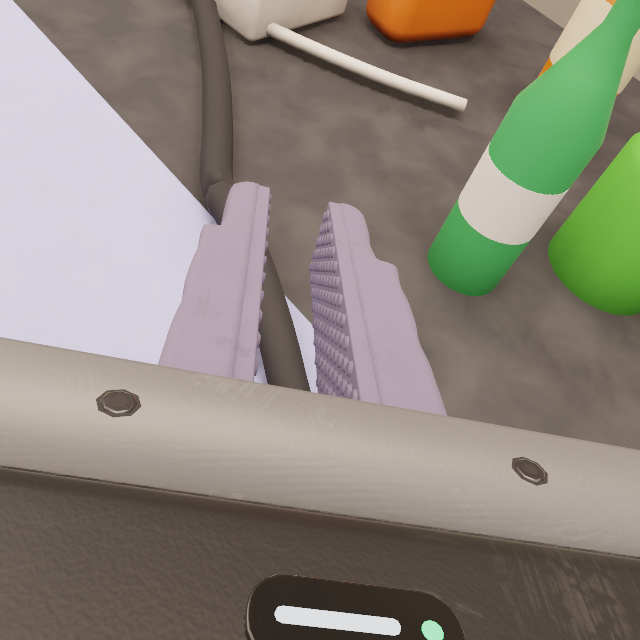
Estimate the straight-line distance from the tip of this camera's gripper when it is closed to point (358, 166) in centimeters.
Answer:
28.7

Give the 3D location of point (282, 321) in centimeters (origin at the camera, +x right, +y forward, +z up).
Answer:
(-1.9, 31.2, -0.1)

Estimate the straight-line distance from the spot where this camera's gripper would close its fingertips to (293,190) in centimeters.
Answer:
24.4

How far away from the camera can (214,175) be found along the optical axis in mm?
378

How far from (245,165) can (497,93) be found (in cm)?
29.1

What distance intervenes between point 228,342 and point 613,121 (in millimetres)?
622

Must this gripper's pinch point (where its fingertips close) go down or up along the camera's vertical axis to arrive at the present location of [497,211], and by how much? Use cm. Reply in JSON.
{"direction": "up", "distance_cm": 3.5}

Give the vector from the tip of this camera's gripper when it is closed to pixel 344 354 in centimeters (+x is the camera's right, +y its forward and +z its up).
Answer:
(1.4, -6.6, -3.4)

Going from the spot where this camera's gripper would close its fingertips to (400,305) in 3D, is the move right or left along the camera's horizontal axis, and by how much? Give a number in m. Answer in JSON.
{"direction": "right", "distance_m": 0.026}

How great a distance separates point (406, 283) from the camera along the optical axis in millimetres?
392

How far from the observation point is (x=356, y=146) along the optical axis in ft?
1.54

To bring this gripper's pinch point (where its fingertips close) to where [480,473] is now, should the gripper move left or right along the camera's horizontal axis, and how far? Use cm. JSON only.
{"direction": "right", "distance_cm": 2.8}

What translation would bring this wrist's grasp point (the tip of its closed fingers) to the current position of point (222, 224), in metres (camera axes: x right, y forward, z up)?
(-0.015, -0.036, -0.004)

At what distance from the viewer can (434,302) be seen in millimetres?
389

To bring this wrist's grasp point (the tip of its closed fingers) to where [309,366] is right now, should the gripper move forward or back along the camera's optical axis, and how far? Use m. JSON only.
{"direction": "forward", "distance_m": 0.142}

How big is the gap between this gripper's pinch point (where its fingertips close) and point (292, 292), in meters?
0.18

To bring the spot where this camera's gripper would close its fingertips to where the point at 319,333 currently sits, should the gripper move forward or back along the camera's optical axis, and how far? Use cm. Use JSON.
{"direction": "back", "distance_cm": 3.4}

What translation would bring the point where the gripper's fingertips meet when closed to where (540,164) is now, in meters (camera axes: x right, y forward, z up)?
(0.125, 0.134, 0.055)

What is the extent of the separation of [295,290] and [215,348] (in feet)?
0.88

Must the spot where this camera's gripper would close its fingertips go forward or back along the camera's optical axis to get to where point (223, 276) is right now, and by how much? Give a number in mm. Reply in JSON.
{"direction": "back", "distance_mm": 63}
